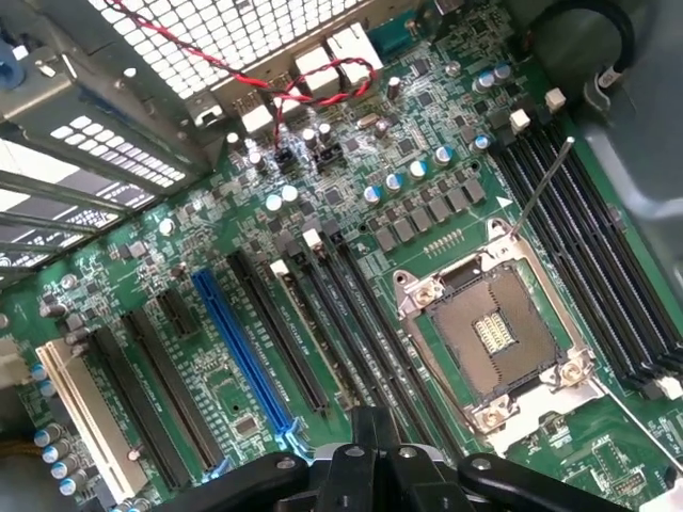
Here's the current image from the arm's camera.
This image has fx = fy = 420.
the spot at pixel [29, 156] depth: 13.2 cm.
the bare CPU socket @ [499, 331] distance from lens: 21.6 cm.
the spot at pixel [228, 307] depth estimate: 21.4 cm.
depth reading for the spot at pixel [73, 427]: 21.5 cm.
